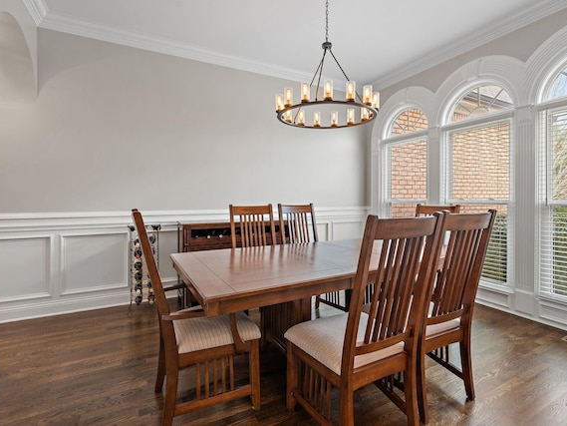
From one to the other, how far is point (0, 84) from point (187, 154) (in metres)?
1.70

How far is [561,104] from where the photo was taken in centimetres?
266

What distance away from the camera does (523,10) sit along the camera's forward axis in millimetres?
2830

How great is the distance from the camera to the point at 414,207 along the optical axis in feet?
13.9

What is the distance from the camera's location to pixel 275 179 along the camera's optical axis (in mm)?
4206

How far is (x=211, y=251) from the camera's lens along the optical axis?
233 centimetres

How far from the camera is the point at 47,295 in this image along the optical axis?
3.12 m

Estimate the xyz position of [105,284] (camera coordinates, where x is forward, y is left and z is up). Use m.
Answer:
(3.36, 1.85, -0.75)

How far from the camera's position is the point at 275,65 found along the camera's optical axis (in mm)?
4054

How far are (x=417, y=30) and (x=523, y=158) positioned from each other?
166 centimetres

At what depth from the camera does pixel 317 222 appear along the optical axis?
14.7 feet

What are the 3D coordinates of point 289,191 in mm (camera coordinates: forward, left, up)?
(4308, -87, 298)

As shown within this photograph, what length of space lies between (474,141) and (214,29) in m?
3.02

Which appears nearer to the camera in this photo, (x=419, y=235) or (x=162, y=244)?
(x=419, y=235)

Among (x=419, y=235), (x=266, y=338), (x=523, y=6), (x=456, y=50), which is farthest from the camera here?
(x=456, y=50)

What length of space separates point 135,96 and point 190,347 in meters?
2.94

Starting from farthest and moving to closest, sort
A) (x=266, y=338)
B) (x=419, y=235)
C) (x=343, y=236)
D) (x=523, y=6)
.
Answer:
(x=343, y=236) → (x=523, y=6) → (x=266, y=338) → (x=419, y=235)

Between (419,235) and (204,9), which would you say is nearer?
(419,235)

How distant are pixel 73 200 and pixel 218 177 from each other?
149 cm

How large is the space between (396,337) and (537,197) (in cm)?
245

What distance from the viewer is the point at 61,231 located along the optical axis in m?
3.18

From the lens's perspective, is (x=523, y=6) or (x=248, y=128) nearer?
(x=523, y=6)

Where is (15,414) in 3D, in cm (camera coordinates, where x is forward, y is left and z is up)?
(169, 138, -104)
